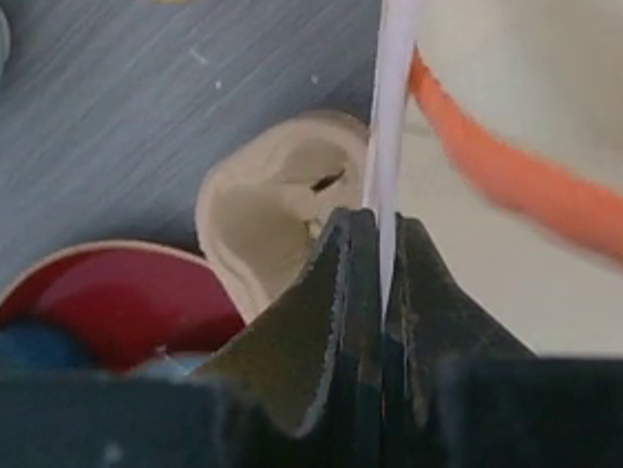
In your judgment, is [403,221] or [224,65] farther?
[224,65]

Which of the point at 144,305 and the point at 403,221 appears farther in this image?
the point at 144,305

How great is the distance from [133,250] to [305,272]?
391 mm

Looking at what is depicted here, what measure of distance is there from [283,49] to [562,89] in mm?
140

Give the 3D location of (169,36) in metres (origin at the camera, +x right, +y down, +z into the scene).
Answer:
(-0.074, -0.103, 0.450)

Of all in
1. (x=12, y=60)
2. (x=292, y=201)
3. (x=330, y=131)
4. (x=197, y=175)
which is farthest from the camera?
(x=12, y=60)

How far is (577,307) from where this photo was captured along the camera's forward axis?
1.273 feet

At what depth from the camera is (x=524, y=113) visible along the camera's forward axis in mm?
359

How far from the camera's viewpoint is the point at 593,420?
0.033 meters

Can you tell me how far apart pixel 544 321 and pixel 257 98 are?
6.95 inches

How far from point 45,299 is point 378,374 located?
48.0 centimetres

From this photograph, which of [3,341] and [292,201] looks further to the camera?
[3,341]

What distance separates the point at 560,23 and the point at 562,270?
0.371 ft

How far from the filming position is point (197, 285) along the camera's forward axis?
485mm

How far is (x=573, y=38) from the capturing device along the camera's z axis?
344 millimetres

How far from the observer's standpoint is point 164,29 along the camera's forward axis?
0.450 m

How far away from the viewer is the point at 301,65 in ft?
1.374

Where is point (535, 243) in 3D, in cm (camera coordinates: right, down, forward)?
(10.1, 0.4, 38.8)

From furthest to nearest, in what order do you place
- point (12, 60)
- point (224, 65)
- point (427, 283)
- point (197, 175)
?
point (12, 60) > point (197, 175) > point (224, 65) > point (427, 283)

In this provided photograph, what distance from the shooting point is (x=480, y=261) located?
39.4cm

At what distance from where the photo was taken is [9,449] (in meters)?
0.035

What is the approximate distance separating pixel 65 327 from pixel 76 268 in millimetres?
41

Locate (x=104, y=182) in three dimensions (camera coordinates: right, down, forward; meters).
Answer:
(-0.115, -0.030, 0.501)
